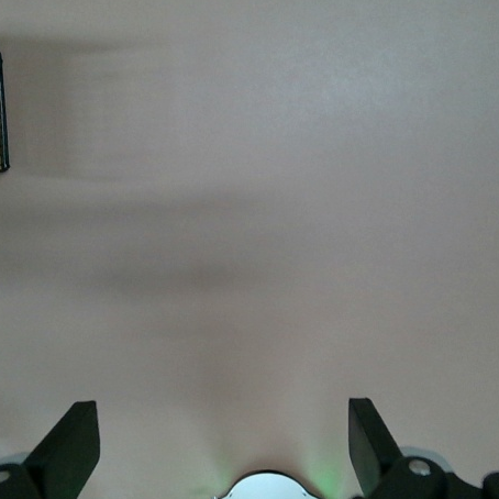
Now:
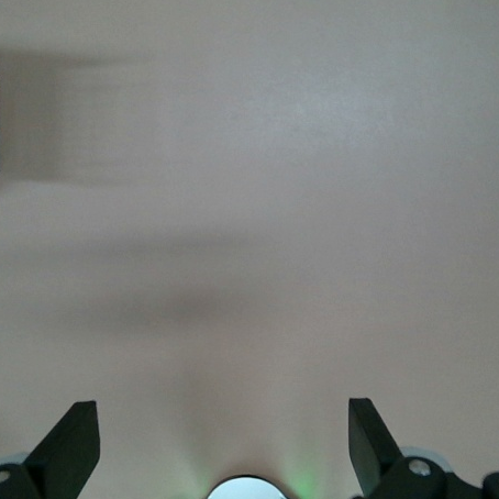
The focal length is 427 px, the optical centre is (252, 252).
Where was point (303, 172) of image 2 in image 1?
[329, 163]
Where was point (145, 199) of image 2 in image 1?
[161, 194]
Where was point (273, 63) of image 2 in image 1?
[297, 44]
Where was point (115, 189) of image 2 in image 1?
[130, 184]
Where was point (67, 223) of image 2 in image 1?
[81, 219]
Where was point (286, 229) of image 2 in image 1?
[310, 224]
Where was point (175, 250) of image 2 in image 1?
[193, 246]
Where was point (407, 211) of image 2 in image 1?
[440, 205]
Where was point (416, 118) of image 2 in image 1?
[453, 103]
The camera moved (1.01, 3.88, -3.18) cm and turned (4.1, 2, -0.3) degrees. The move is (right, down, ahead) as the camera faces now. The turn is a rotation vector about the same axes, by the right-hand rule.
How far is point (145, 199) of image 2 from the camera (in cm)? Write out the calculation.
Same point in image 1: (161, 194)
Lens distortion: small
With the camera's turn undone = (161, 194) rotated by (-4.1, -2, 0.3) degrees = (146, 224)
Shift in y = 224 − 199 = 25 px
Pixels from centre = 224 − 252 = -28 px
Depth = (focal length × move down − pixels from centre × move ahead) / shift = (427 × 3.88 − (-28) × (-3.18)) / 25 = (1656.76 − 89.04) / 25 = 1567.72 / 25 = 62.7 cm
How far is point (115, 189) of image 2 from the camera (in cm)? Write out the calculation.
Same point in image 1: (130, 184)
Lens distortion: small
With the camera's turn undone = (130, 184) rotated by (-4.1, -2, 0.3) degrees = (115, 214)
Shift in y = 214 − 189 = 25 px
Pixels from centre = 214 − 252 = -38 px
Depth = (focal length × move down − pixels from centre × move ahead) / shift = (427 × 3.88 − (-38) × (-3.18)) / 25 = (1656.76 − 120.84) / 25 = 1535.92 / 25 = 61.4 cm
